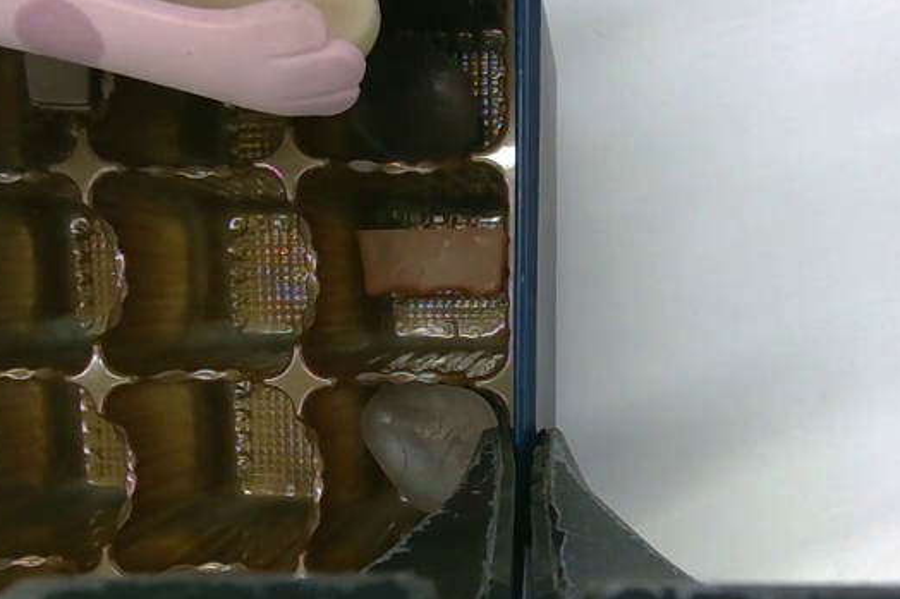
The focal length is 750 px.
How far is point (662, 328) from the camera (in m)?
0.249
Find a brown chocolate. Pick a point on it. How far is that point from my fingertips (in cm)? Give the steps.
Where the fingertips would meet: at (525, 443), depth ~ 15.0 cm
Brown chocolate: at (423, 261), depth ~ 17.7 cm
Forward = object depth - fingertip depth = 17.7 - 15.0 = 2.7 cm
Right of the fingertips ~ -2.5 cm
Down from the fingertips ~ -4.0 cm
Distance = sqrt(forward**2 + right**2 + down**2) = sqrt(2.7**2 + (-2.5)**2 + (-4.0)**2) = 5.4 cm
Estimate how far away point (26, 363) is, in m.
0.186
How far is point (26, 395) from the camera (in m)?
0.190
